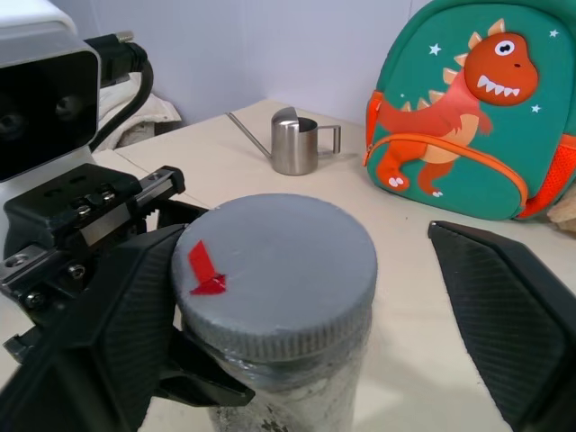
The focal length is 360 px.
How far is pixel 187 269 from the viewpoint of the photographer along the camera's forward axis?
8.3 centimetres

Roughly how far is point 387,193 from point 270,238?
17.16 inches

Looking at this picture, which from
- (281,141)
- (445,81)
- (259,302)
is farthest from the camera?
(281,141)

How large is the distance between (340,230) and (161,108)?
1.087m

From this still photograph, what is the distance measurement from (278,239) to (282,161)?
1.507 ft

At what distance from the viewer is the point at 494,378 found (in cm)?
7.2

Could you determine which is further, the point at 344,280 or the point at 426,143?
the point at 426,143

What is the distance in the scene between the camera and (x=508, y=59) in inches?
15.19

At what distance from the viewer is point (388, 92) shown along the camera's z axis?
18.29 inches

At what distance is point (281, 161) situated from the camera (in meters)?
0.539

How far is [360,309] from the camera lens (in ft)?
0.259

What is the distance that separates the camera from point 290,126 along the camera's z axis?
505 mm

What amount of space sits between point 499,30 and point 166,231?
454mm

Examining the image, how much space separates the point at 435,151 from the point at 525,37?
0.147m

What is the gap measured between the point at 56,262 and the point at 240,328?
8.5 centimetres

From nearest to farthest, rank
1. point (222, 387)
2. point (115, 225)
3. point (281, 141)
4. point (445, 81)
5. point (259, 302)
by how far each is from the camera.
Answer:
point (259, 302)
point (222, 387)
point (115, 225)
point (445, 81)
point (281, 141)

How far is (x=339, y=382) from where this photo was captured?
0.097m

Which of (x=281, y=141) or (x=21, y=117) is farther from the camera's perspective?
(x=281, y=141)

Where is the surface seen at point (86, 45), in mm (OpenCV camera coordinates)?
(-67, -58, 121)

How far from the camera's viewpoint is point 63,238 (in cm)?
12.3

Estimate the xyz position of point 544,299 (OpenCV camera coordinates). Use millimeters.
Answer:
(46, 15, 61)

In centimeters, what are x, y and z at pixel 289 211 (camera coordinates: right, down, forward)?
(0.2, -0.1, 9.6)

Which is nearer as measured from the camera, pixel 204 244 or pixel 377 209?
pixel 204 244
